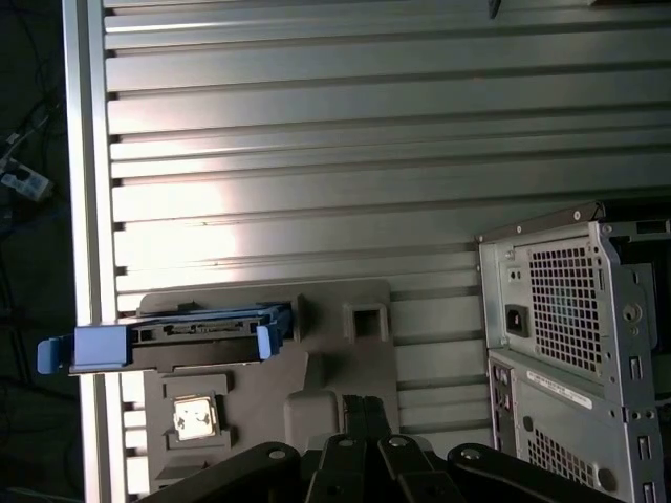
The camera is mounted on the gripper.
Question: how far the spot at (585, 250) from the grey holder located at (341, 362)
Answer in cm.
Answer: 21.0 cm

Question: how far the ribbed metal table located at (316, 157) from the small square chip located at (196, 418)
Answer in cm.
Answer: 24.8 cm

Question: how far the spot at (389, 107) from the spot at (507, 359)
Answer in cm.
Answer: 24.1 cm

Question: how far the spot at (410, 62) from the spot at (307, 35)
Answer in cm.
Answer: 9.8 cm

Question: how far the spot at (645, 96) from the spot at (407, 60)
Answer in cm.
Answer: 22.8 cm

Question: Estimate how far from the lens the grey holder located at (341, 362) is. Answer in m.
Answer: Depth: 0.363 m.

